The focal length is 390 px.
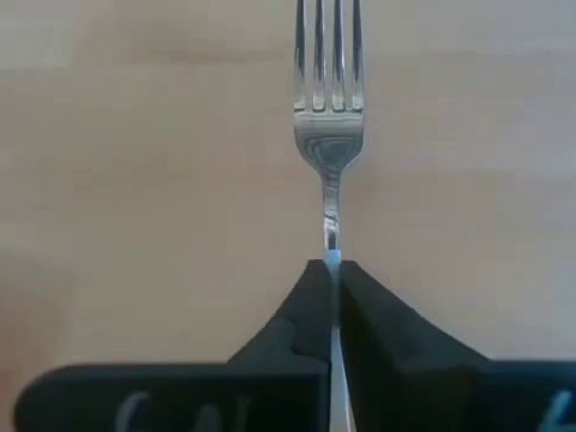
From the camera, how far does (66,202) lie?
189 mm

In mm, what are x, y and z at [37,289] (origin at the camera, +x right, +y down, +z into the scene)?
(-115, 34, 183)

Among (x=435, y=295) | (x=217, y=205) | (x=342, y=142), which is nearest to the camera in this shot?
(x=342, y=142)

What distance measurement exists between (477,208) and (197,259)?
11.5 cm

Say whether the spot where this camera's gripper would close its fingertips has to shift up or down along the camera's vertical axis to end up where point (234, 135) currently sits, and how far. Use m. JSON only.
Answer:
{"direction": "up", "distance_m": 0.055}

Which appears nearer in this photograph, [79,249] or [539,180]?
[539,180]

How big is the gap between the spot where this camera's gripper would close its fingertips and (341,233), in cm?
4.8

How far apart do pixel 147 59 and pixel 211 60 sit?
0.035 meters

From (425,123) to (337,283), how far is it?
9.7 centimetres

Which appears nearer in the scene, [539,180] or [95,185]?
[539,180]

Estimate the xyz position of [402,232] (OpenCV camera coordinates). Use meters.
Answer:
(0.045, 0.006, 0.151)

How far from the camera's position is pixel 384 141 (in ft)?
0.520

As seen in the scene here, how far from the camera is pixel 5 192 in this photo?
7.86 inches

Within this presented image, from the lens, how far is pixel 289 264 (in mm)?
157

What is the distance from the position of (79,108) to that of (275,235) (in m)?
0.124

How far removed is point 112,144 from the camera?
0.190 metres

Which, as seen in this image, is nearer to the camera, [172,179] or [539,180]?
[539,180]

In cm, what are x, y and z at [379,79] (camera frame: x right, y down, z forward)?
(3.9, -5.8, 16.4)

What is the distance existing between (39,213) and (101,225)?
0.036 m

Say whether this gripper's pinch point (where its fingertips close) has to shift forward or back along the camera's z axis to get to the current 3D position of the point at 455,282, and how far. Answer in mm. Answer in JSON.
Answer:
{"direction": "forward", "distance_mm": 37}

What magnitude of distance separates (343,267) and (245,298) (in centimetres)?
7.2

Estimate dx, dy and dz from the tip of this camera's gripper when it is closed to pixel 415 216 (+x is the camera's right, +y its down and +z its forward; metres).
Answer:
(0.035, -0.019, 0.042)

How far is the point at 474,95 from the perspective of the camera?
0.509 ft

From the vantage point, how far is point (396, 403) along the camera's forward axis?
6.0 cm

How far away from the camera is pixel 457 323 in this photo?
0.469 ft

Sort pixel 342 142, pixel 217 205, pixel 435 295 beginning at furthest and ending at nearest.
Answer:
pixel 217 205
pixel 435 295
pixel 342 142

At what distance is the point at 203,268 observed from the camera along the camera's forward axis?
165mm
